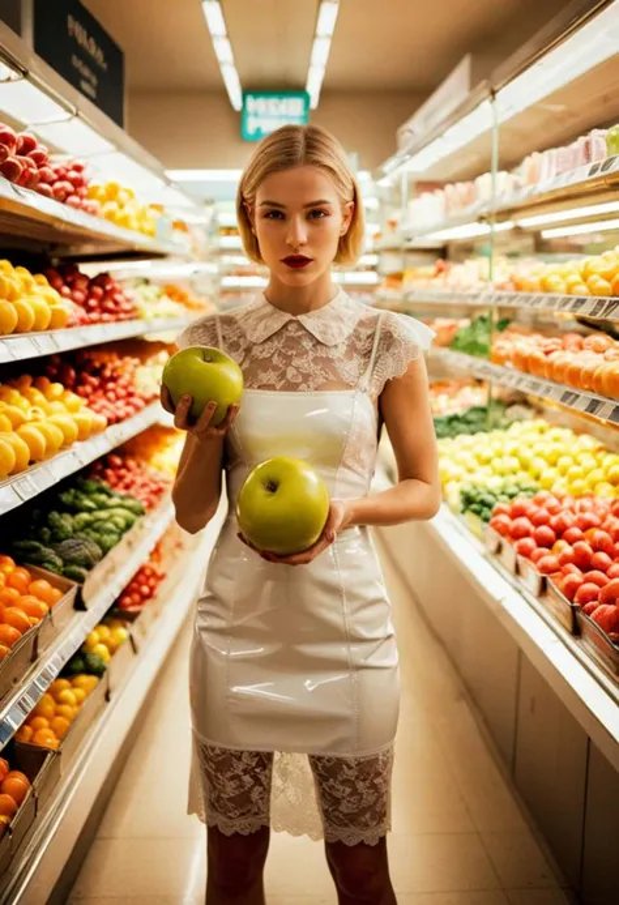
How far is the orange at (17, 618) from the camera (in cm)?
228.7
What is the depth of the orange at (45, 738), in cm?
247.8
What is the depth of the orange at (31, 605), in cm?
241.8
